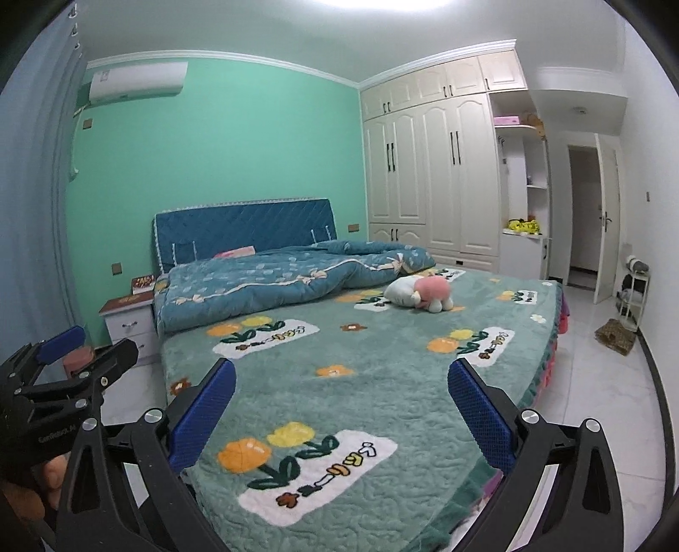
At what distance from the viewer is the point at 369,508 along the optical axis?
0.239 meters

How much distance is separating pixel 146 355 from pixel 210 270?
81.5cm

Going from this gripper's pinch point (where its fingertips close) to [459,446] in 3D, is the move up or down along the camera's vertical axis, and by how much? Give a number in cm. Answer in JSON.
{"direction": "down", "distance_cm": 20.6}

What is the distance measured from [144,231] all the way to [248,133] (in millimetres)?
1255

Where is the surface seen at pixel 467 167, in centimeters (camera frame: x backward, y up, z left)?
(-201.8, 110.3, -118.0)

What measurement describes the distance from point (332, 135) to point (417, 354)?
8.859 feet

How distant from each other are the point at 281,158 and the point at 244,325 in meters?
1.963

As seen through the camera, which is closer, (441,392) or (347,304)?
(441,392)

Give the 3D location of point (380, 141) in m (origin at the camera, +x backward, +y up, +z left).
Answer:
(-2.676, 1.696, -0.476)

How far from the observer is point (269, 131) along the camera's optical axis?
2.127 meters

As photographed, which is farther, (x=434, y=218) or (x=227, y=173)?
(x=434, y=218)

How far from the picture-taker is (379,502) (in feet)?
0.806

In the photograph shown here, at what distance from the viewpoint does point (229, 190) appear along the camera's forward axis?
6.645 feet

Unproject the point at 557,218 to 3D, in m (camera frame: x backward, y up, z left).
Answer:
(-2.515, 0.924, -2.935)

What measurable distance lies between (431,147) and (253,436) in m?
2.696

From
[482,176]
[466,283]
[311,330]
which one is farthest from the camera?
[482,176]

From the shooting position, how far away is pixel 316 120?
241.3cm

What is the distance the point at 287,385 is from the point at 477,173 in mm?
2327

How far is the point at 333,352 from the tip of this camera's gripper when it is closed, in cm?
58.9

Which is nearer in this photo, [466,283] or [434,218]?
[466,283]

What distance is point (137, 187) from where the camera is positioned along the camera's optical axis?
1.497m

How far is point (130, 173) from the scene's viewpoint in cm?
142.6

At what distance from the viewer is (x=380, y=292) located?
123.3 centimetres

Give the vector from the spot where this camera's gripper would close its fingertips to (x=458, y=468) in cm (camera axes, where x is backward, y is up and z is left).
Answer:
(-14.6, -21.6, -16.7)

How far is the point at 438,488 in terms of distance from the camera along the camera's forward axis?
24.9 cm

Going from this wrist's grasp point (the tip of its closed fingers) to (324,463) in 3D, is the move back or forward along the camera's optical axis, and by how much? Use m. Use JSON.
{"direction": "forward", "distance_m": 0.201}

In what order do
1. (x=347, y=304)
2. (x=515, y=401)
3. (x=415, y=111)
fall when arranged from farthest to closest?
(x=415, y=111), (x=347, y=304), (x=515, y=401)
